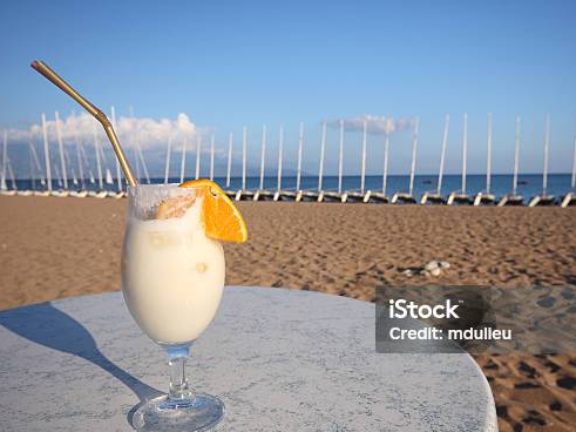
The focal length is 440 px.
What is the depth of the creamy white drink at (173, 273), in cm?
68.3
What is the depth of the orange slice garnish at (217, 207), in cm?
70.1
